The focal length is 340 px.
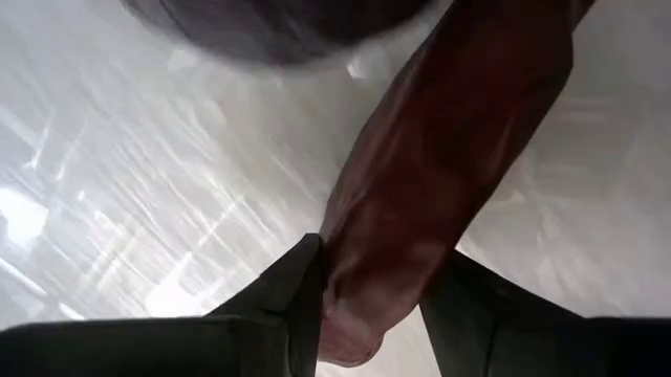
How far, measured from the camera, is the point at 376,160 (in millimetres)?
79

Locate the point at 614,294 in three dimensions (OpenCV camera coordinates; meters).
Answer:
(0.096, 0.036, 0.117)

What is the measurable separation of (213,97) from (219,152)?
2.0cm

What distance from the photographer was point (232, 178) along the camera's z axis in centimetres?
13.2

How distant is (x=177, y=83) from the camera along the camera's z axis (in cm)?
11.9

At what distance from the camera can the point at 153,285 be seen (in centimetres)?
17.1

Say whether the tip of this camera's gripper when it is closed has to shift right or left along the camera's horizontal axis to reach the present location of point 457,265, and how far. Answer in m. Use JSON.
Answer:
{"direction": "right", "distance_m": 0.018}

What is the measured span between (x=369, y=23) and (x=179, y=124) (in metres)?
0.078

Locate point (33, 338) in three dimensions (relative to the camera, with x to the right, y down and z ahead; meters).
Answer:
(-0.032, 0.015, 0.035)

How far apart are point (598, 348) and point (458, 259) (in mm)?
45

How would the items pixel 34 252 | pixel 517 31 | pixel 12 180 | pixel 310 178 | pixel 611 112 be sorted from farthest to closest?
pixel 34 252 > pixel 12 180 > pixel 310 178 > pixel 611 112 > pixel 517 31

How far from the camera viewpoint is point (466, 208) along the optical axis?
0.254 feet

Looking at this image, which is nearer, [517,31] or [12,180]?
[517,31]

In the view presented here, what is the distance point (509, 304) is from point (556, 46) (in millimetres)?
51

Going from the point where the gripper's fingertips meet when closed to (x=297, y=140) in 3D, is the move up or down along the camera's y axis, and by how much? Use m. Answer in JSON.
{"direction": "up", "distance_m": 0.037}

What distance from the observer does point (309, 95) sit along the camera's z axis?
0.362ft

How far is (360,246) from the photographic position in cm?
8.5

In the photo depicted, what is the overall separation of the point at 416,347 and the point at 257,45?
0.136 metres

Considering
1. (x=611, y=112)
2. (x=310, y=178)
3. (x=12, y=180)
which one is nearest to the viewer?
(x=611, y=112)

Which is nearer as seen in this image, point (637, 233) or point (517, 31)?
point (517, 31)

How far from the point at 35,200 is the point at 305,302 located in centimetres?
17.1

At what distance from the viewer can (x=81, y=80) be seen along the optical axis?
12.8cm

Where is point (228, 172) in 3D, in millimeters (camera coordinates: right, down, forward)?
(-43, -7, 131)

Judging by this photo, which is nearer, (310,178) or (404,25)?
(404,25)

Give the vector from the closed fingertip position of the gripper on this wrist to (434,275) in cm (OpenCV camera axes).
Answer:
(1.3, 0.2, -2.7)

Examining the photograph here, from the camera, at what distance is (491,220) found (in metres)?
0.115

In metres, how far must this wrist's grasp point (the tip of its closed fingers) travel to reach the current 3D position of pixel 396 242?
0.028
